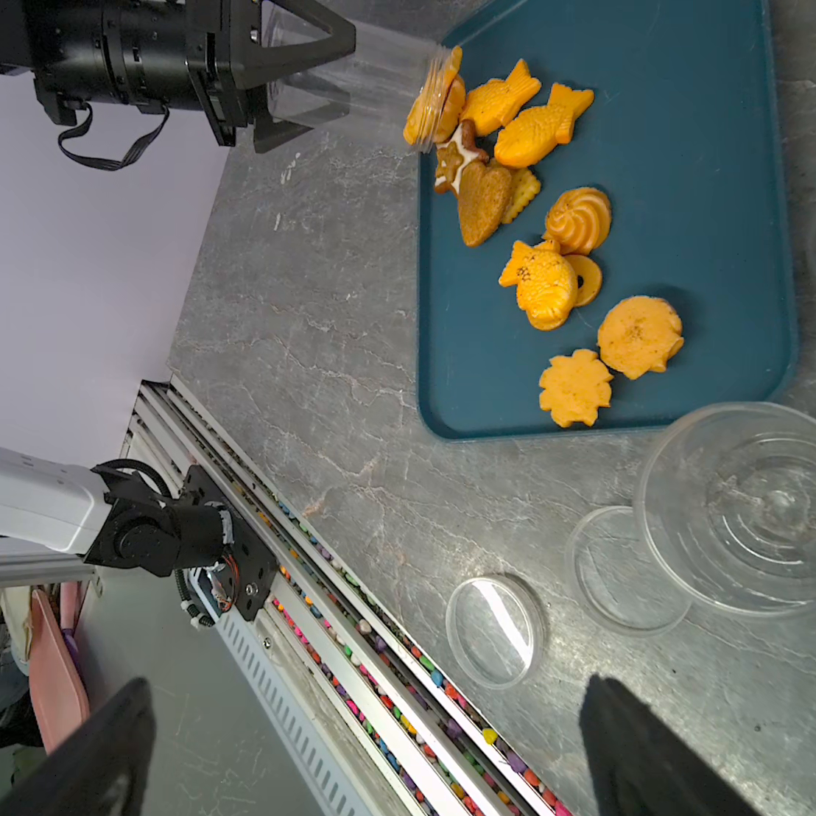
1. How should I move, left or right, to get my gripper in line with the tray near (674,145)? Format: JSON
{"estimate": "right"}
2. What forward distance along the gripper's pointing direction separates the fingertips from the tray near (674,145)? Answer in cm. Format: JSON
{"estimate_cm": 26.0}
